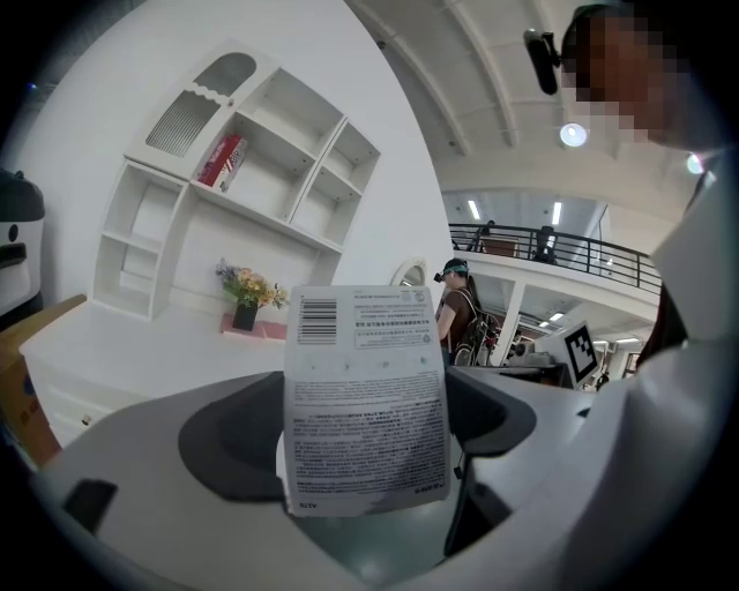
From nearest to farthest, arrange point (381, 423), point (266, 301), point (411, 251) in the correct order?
point (381, 423) < point (266, 301) < point (411, 251)

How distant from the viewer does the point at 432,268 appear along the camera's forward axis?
197.3cm

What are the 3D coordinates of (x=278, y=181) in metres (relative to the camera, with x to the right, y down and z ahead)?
(-0.455, -0.557, 0.742)

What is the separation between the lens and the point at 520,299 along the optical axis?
2885mm

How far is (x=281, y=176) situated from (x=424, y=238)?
4.683ft

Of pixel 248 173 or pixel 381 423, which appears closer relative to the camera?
pixel 381 423

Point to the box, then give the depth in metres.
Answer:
[366,398], 0.089 metres

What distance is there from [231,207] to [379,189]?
985 millimetres

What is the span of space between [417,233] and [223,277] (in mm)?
1580

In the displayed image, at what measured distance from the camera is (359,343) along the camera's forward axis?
9.8 centimetres

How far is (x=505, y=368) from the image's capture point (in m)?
0.138

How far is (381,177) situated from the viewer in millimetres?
1177

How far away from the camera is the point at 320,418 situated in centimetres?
8.3

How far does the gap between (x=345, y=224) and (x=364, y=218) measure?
363mm

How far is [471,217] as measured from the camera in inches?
193.52

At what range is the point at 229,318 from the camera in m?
0.697

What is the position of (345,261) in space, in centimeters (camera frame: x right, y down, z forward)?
(-15.2, -20.0, 114.8)

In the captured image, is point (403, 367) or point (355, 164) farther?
point (355, 164)
